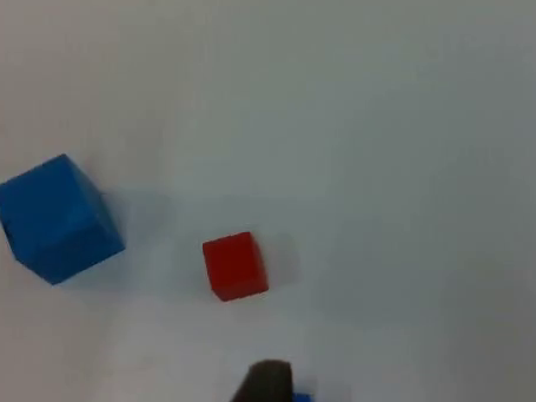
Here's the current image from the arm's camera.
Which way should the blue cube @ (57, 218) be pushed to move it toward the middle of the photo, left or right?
right

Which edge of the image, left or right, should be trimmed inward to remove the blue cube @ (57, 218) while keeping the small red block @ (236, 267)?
left

